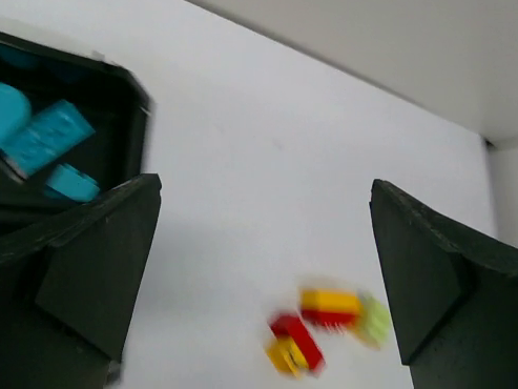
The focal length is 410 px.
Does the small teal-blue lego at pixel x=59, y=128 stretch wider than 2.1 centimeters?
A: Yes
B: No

A

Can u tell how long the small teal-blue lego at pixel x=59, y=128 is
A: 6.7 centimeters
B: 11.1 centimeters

A

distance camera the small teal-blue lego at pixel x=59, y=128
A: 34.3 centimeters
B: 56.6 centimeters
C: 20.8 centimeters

A

